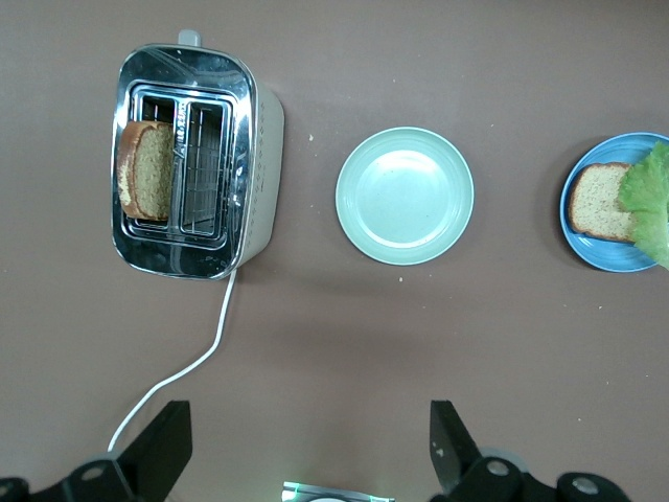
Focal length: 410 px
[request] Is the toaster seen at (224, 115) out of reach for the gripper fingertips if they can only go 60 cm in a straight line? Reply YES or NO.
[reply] NO
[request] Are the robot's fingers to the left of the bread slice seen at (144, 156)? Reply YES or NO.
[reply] NO
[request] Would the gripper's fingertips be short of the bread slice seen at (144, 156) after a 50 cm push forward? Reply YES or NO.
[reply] NO
